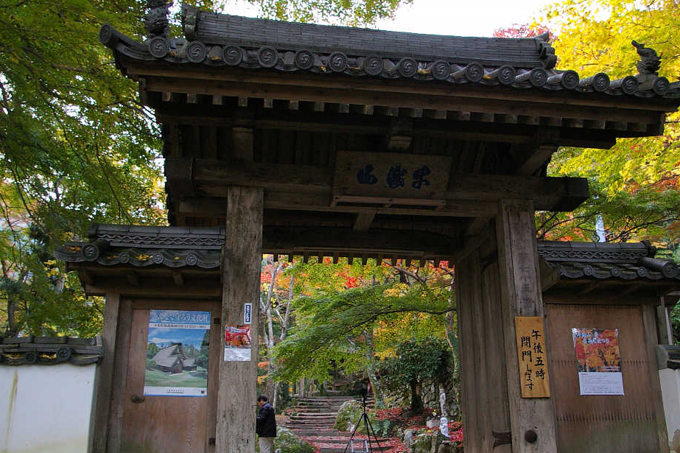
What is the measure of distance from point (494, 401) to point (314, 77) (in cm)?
515

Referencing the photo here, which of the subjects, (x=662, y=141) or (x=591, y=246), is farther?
(x=662, y=141)

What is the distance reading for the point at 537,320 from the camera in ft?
21.3

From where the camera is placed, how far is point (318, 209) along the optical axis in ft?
23.6

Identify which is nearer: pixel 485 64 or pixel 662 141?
pixel 485 64

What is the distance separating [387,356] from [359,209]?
17.5 m

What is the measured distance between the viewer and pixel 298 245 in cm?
898

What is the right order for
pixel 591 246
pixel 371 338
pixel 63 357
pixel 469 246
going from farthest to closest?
pixel 371 338 > pixel 469 246 > pixel 591 246 > pixel 63 357

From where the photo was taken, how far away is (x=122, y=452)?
238 inches

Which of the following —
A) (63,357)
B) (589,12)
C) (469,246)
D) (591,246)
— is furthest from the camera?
(589,12)

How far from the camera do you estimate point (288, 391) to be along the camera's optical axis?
34.9 metres

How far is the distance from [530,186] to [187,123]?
4.27m

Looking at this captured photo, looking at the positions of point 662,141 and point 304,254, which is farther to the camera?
point 662,141

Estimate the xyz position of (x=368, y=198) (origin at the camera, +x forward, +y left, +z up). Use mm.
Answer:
(6831, -355, 341)

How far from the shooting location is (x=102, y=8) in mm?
9143

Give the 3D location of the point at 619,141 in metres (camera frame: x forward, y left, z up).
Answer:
(10.85, -5.51, 1.67)

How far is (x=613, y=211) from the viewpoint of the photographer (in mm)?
11730

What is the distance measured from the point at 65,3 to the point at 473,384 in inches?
301

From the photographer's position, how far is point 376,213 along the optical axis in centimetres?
831

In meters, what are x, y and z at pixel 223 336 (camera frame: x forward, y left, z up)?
(6.04, 1.26, -1.20)

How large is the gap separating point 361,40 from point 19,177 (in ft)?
19.9

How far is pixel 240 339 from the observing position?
599cm

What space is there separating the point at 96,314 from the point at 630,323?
965 cm
